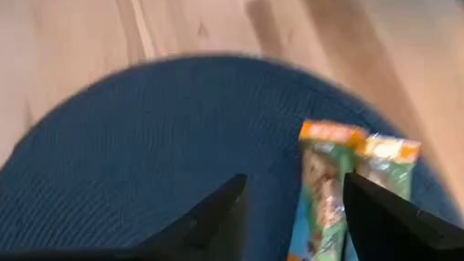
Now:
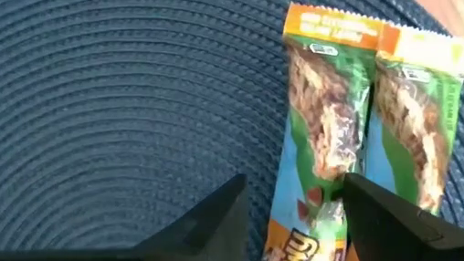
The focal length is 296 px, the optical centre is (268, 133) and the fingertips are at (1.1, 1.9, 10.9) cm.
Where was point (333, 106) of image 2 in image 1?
[329, 181]
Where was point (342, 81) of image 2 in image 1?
[335, 166]
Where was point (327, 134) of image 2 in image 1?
[325, 198]
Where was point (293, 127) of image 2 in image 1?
[304, 194]
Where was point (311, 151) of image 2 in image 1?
[315, 208]
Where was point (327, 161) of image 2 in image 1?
[325, 215]
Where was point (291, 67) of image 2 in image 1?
[304, 157]
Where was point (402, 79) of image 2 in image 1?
[372, 167]
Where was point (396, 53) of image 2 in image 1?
[368, 151]
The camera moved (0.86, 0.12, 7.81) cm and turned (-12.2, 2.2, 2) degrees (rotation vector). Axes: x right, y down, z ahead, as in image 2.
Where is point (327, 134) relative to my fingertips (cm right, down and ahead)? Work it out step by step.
In image 1: (325, 198)
Lens distortion: small, but the shift is too small to rely on once the turn is undone
Depth by eye ≈ 10.5 cm
Right of the camera = (x - centre x) × depth / focal length = (327 - 268) × 10.5 / 296 = 2.1 cm
Down from the camera = (y - centre y) × depth / focal length = (134 - 133) × 10.5 / 296 = 0.0 cm
Offset = (right, down, depth) - fingertips = (2.1, 0.0, 10.5) - (1.1, 1.9, 10.9) = (1.0, -1.9, -0.4) cm
Would closing now pinch that exact spot? no
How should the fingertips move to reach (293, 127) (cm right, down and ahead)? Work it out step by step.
In image 1: (304, 194)
Lens distortion: small
With the camera's turn undone = (304, 194) rotated by (12.2, -2.2, -2) degrees = (293, 129)
Shift in y = 129 - 127 = 2 px, too small to triangulate
Depth by eye ≈ 10.9 cm
Right of the camera = (x - centre x) × depth / focal length = (293 - 268) × 10.9 / 296 = 0.9 cm
Down from the camera = (y - centre y) × depth / focal length = (127 - 133) × 10.9 / 296 = -0.2 cm
Offset = (right, down, depth) - fingertips = (0.9, -0.2, 10.9) - (1.1, 1.9, 10.9) = (-0.2, -2.1, 0.0) cm
Would closing now pinch that exact spot? no
